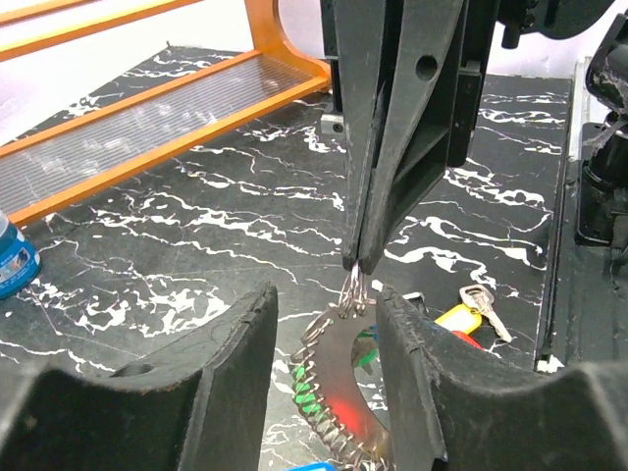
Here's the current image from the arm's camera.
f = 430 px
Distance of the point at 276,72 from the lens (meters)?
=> 0.654 meters
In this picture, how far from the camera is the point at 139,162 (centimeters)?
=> 48.6 centimeters
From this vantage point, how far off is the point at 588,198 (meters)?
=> 0.382 meters
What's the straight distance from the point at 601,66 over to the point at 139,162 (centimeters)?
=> 46.2 centimeters
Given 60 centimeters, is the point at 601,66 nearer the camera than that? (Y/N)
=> Y
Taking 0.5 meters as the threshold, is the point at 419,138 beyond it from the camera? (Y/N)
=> N
